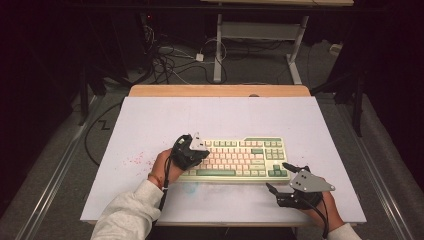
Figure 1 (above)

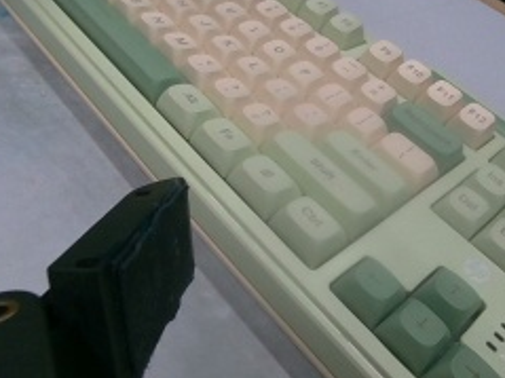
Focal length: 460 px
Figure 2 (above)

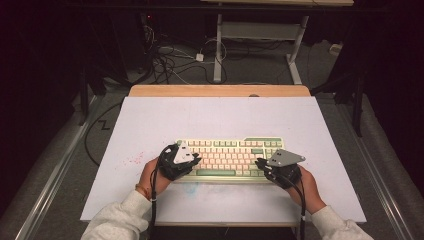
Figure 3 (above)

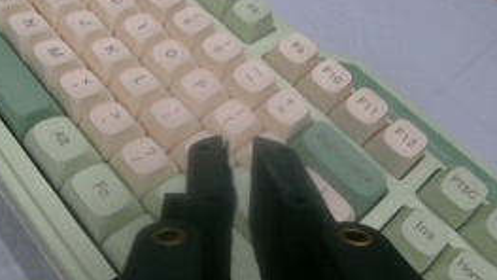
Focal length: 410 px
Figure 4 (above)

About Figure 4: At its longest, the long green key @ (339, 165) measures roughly 35mm.
